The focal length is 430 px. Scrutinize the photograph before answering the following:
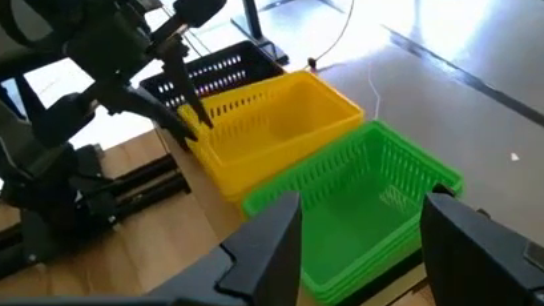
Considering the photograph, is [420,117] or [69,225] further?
[420,117]

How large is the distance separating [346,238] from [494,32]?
2.57m

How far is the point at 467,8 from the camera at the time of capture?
8.968 feet

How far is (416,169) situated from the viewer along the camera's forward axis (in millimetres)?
370

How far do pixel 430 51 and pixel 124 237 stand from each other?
7.293 feet

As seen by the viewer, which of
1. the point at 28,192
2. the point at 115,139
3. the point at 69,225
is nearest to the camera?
the point at 28,192

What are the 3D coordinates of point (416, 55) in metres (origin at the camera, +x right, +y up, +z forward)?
(0.852, 0.573, 2.432)

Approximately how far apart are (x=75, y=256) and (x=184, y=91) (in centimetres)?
35.4

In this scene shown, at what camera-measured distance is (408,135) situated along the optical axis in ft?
6.42

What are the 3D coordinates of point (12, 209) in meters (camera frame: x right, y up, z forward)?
(-0.407, -0.088, 0.738)

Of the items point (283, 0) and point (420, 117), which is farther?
point (283, 0)

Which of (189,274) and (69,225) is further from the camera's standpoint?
(69,225)

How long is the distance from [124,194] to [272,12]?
2.69m

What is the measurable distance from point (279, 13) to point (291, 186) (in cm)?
291.3

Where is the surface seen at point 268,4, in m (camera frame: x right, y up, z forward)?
(-0.023, 1.128, 3.261)

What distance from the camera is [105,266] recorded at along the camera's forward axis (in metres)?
0.63

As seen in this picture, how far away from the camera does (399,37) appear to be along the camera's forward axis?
2.60 metres

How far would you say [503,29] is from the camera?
246.1 cm

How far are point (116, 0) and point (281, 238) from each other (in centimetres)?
35.8

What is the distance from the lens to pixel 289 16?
3.08 metres

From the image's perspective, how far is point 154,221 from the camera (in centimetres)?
67.0

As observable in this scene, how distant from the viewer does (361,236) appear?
0.39 m

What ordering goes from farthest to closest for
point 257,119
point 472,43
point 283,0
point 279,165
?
point 283,0, point 472,43, point 257,119, point 279,165
